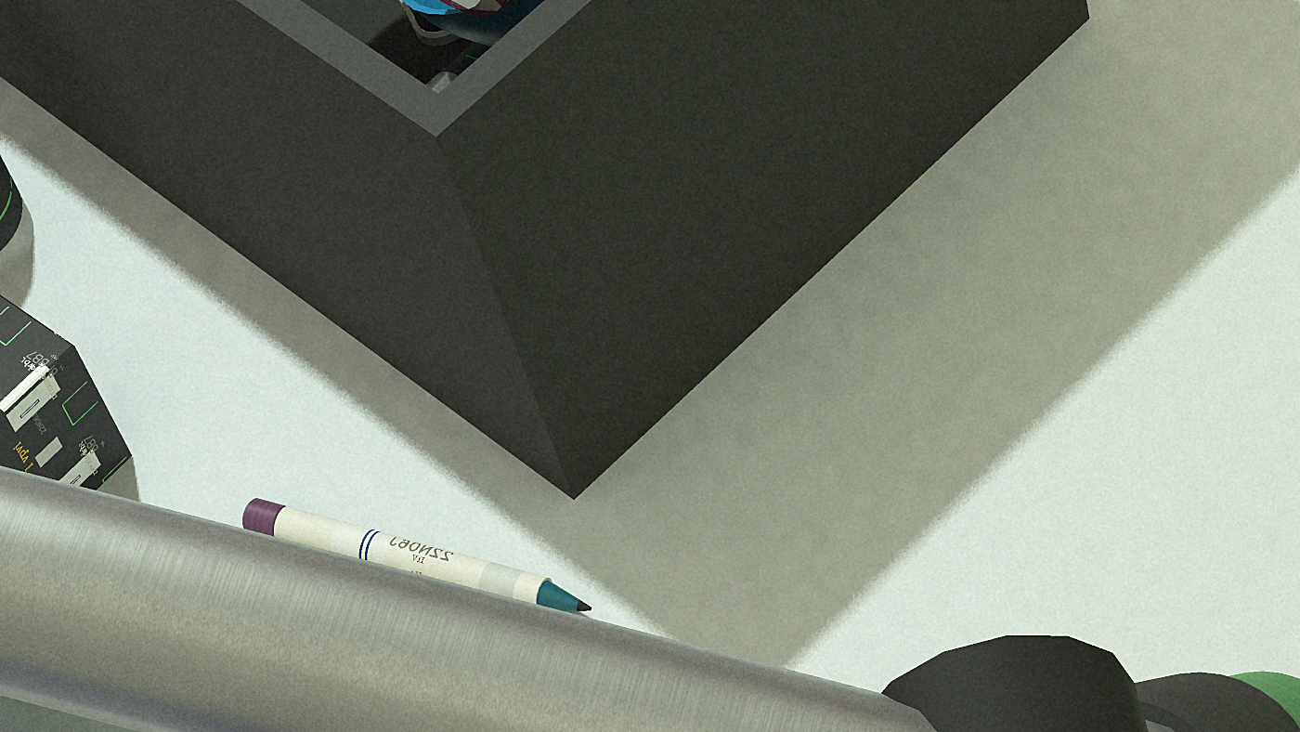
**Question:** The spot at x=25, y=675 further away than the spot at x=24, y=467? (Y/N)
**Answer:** N

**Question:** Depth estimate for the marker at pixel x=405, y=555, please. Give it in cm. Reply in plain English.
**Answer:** About 152 cm from the camera.

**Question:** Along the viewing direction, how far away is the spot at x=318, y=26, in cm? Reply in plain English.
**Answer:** The spot at x=318, y=26 sits about 141 cm away.

